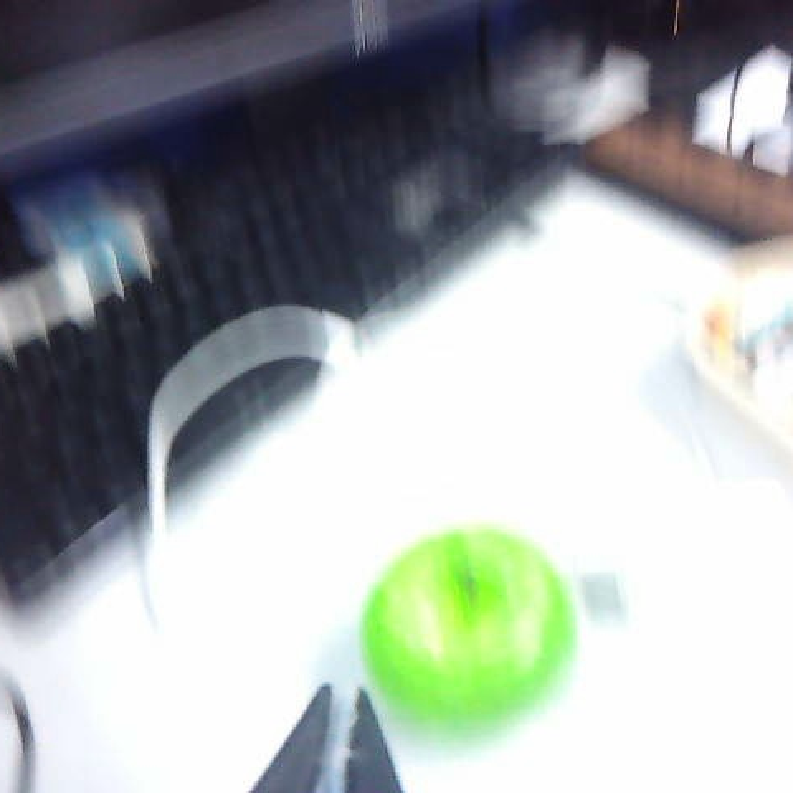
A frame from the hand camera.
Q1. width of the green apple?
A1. 71 mm

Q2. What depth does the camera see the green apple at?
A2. 240 mm

